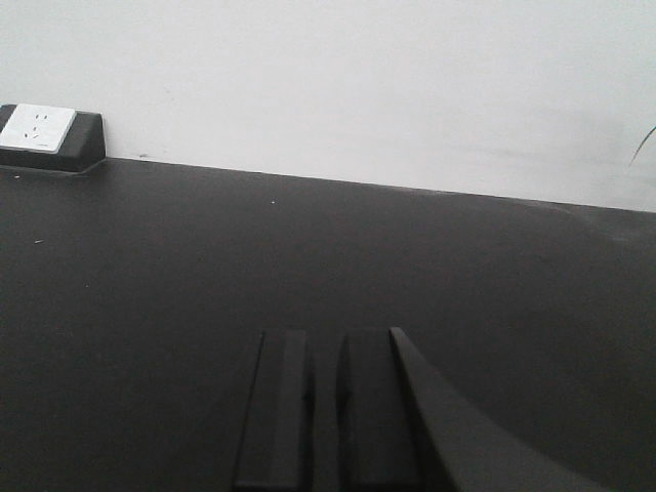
distance camera pixel [480, 369]
A rough figure will do. Answer in a sentence.
The depth is 16 inches.
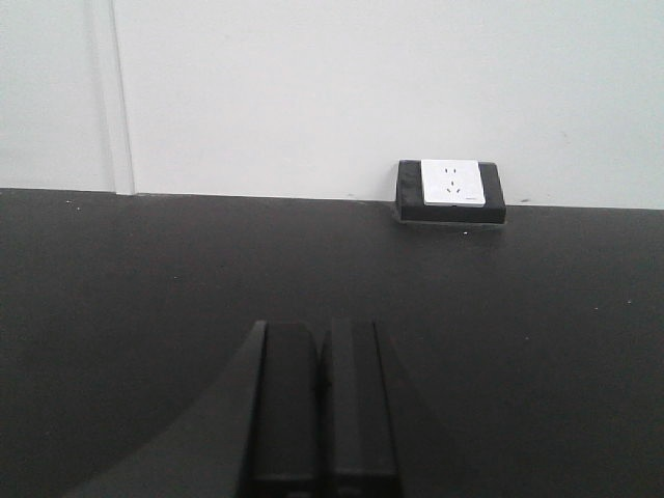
distance camera pixel [380, 448]
A rough figure will do. Answer in a sentence.
The depth is 3 inches.
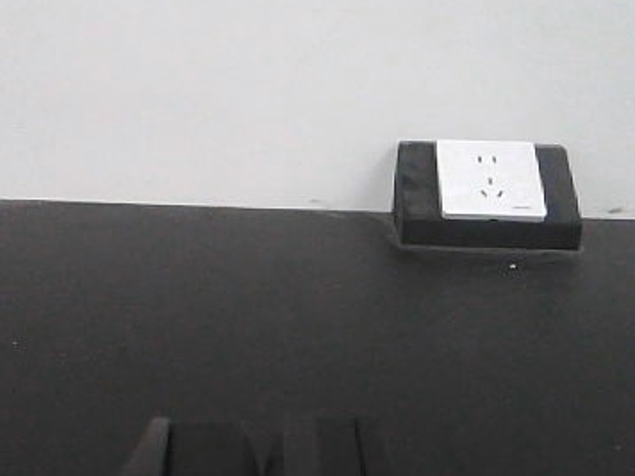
distance camera pixel [380, 195]
A rough figure will do. Answer in a sentence.
The depth is 32 inches.
